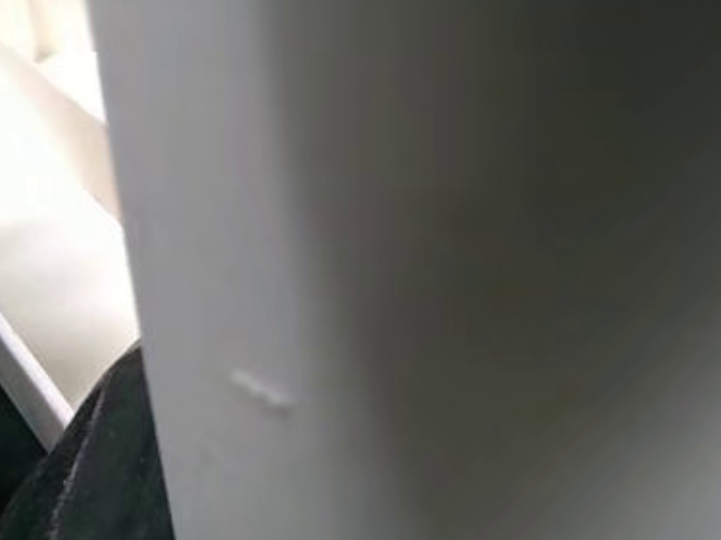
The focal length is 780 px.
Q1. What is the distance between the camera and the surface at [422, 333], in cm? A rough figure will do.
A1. 5

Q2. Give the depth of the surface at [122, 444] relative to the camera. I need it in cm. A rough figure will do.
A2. 6

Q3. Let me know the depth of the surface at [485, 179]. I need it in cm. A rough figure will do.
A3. 5

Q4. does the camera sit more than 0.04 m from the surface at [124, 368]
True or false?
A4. true

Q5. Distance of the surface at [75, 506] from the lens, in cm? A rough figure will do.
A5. 6

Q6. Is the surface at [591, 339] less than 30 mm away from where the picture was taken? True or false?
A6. false

